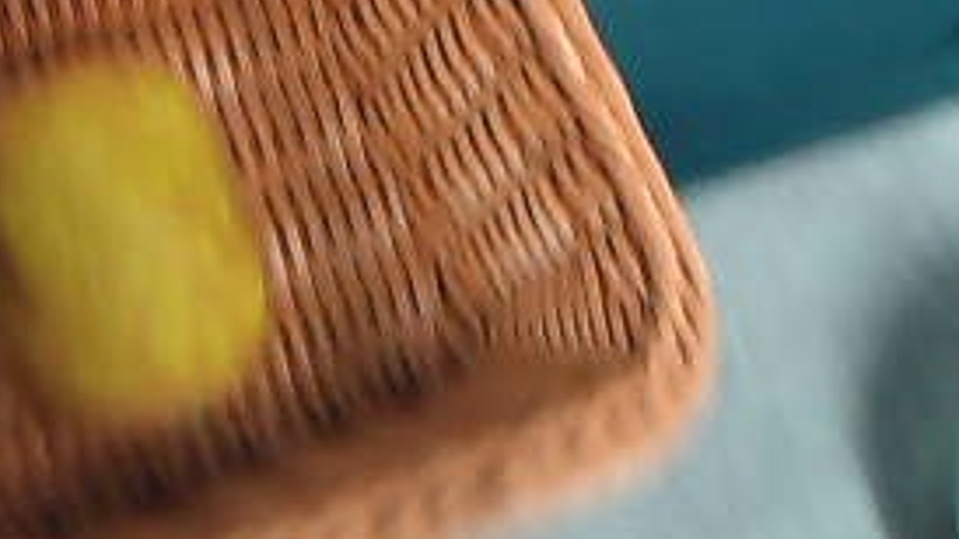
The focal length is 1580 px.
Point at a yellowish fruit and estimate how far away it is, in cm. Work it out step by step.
Pixel: (117, 243)
Edges: (54, 74), (181, 423)
Apparent span = √((181 - 54)² + (423 - 74)²) = 371 px
True span ≈ 6.9 cm
Distance = focal length × true span / apparent span = 1580 × 6.9 / 371 = 29.4 cm
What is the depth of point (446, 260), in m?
0.352
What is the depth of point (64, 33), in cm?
35.0
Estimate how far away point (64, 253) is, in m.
0.285
